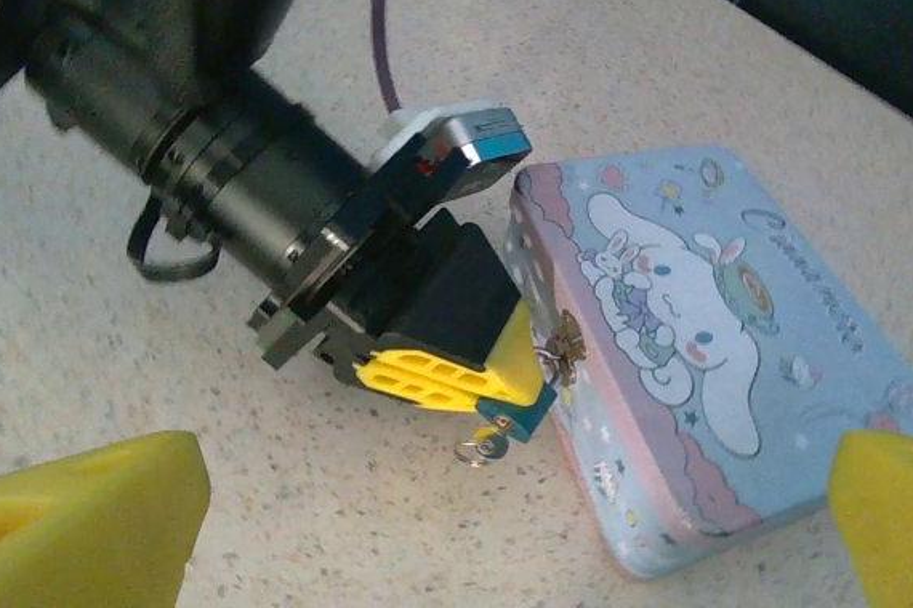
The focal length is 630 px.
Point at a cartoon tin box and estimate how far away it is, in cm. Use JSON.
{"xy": [734, 360], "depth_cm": 24.6}
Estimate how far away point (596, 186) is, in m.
0.30
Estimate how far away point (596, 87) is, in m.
0.49
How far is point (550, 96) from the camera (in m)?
0.47
